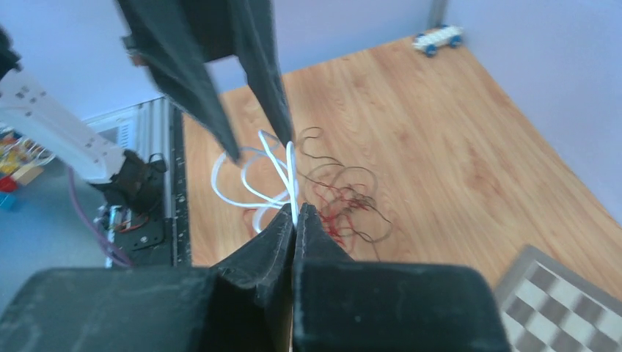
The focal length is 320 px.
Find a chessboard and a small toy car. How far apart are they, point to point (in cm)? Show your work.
Chessboard: at (560, 313), depth ≈ 43.0 cm
Small toy car: at (446, 36), depth ≈ 73.9 cm
Offset across the image ≈ 51.9 cm
Depth offset = 73.9 - 43.0 = 30.9 cm
Total distance = √(offset across the image² + depth offset²) = √(51.9² + 30.9²) = 60.4 cm
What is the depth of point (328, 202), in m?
0.597
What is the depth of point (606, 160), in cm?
48.7
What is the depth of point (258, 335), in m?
0.058
